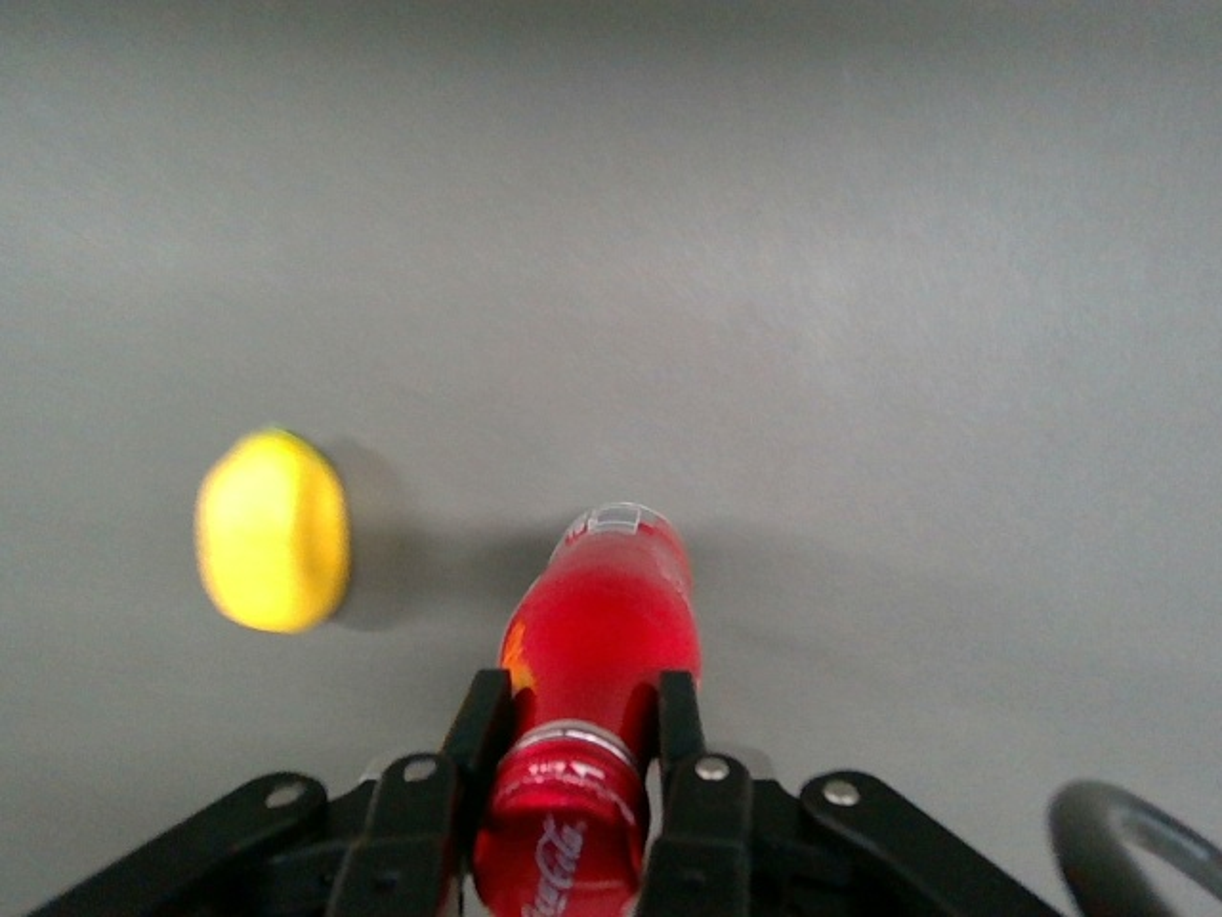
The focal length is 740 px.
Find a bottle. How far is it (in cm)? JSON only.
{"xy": [604, 621], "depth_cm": 15.9}
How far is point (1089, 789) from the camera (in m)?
0.329
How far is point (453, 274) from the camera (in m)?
0.326
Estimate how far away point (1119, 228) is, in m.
0.305
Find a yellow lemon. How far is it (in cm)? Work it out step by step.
Position in the image: (273, 553)
Endpoints: (272, 430), (272, 631)
Span in the image = 631 - 430 = 201 px
Real span ≈ 8.4 cm
Distance from the camera = focal length × real span / span in the image = 740 × 8.4 / 201 = 30.9 cm
